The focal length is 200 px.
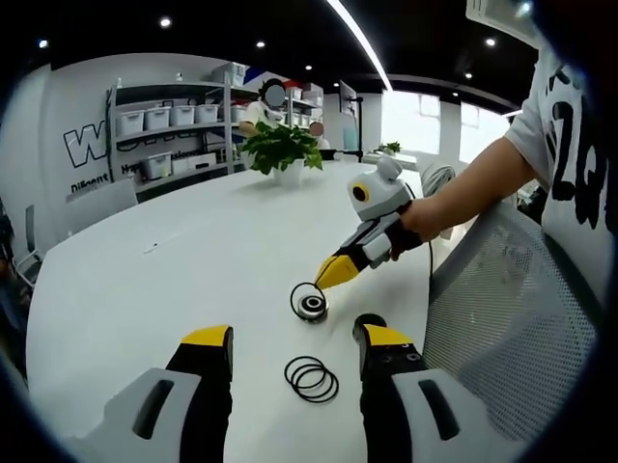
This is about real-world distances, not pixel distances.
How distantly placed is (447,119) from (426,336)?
548.0 cm

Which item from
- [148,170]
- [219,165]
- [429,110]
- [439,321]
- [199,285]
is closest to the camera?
[439,321]

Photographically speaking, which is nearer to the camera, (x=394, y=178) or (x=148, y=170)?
(x=394, y=178)

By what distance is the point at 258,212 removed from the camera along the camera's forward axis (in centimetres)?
61.5

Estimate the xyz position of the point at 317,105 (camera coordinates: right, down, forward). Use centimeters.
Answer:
(26.2, -276.4, 374.0)

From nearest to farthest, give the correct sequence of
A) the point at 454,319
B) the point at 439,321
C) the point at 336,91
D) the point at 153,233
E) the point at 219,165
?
the point at 454,319, the point at 439,321, the point at 153,233, the point at 219,165, the point at 336,91

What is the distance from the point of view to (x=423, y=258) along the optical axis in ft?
1.238

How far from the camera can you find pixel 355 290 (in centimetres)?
30.6

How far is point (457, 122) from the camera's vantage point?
3.371 metres

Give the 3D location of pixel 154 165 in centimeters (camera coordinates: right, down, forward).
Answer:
(-163.5, -75.8, 168.6)

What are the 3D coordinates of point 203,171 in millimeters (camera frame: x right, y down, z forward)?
(-1200, -757, 2130)

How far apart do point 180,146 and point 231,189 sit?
83.40 inches

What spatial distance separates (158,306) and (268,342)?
0.196 meters

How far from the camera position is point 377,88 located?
4021 millimetres

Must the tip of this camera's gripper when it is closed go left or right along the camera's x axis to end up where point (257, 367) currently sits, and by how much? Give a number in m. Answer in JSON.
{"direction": "left", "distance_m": 0.057}

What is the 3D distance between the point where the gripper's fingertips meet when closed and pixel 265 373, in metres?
0.124

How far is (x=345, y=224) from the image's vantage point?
53.1cm

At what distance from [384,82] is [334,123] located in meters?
1.826

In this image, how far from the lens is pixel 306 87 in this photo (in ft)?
12.056

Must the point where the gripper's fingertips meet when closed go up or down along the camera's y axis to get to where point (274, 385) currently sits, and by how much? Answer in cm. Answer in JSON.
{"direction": "down", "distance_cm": 9.9}

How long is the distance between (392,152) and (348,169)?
2699 mm

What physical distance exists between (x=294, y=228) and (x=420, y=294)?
1.096ft

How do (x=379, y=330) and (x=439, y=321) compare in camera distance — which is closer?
(x=379, y=330)

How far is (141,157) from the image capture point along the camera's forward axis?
1.756 metres

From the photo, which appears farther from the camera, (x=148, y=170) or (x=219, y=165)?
(x=219, y=165)

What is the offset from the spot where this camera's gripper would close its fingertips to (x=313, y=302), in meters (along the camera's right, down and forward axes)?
(0.008, 0.030, 0.144)

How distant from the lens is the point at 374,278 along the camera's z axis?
0.331m
